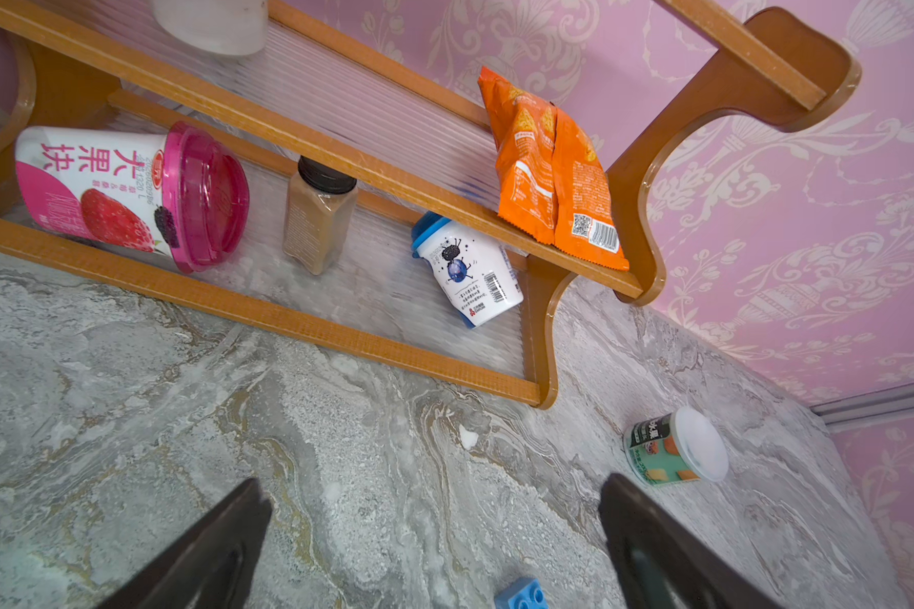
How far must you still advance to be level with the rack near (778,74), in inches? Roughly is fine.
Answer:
6 inches
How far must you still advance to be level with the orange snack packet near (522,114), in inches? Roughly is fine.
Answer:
8 inches
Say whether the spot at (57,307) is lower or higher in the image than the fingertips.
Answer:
Higher
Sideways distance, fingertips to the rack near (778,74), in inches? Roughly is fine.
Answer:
Right by 7 inches
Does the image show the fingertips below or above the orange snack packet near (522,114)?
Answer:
Below
